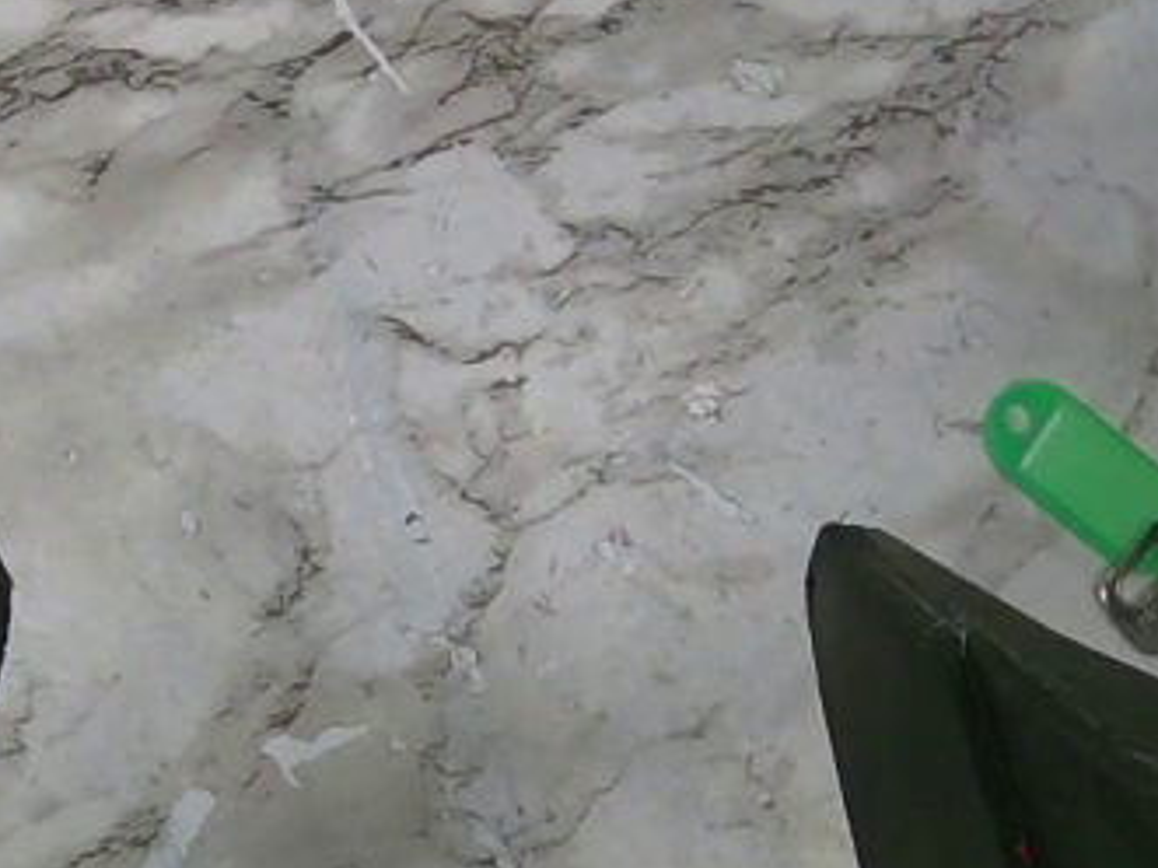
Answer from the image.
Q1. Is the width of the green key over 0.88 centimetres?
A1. yes

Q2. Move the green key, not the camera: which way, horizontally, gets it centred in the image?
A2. left

